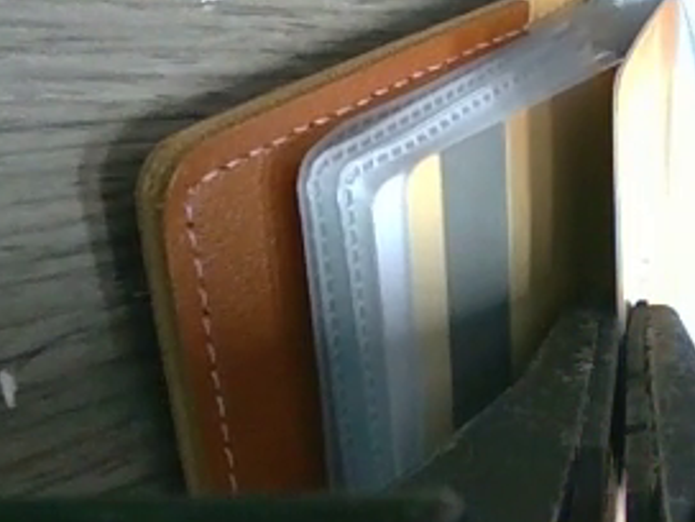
The image puts the point at column 578, row 518 at a depth of 8.2 cm.
The camera sees the point at column 410, row 359 at a depth of 11.9 cm.
Of the point at column 466, row 218 and the point at column 175, row 333, the one with the larger depth is the point at column 466, row 218.
The z-distance from the camera to the point at column 361, row 182 is 11.0 cm.
